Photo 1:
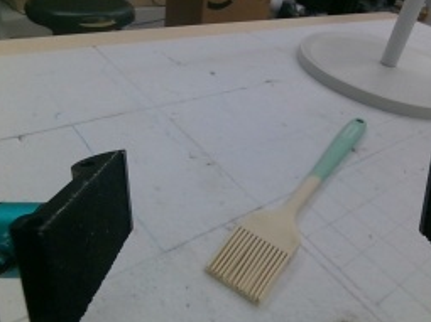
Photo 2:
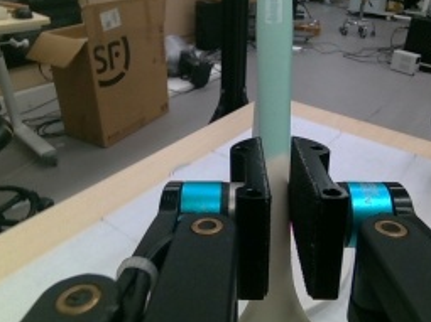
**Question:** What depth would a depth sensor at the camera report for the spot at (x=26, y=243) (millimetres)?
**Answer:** 426 mm

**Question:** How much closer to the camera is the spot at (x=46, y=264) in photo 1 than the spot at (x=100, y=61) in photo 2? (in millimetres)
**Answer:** 1624 mm

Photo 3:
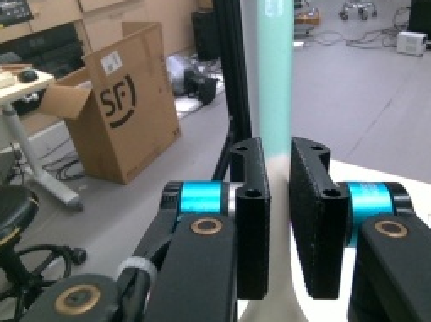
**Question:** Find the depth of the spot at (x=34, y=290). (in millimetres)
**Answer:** 1273 mm

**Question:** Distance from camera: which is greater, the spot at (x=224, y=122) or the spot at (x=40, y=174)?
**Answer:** The spot at (x=224, y=122)

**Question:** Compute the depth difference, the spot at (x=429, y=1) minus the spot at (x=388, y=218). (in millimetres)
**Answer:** 2632 mm

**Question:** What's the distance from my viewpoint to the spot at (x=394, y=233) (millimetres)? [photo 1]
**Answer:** 209 mm

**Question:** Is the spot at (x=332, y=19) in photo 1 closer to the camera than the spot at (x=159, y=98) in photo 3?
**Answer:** Yep

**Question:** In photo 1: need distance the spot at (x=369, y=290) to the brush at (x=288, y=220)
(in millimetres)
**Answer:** 55 mm

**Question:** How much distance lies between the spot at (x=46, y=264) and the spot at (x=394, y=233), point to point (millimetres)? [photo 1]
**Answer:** 199 mm

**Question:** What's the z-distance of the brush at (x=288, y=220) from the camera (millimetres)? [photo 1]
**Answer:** 206 mm

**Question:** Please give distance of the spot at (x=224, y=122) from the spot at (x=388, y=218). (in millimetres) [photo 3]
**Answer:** 2299 mm

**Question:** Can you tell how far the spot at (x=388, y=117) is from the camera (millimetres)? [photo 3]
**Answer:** 2116 mm

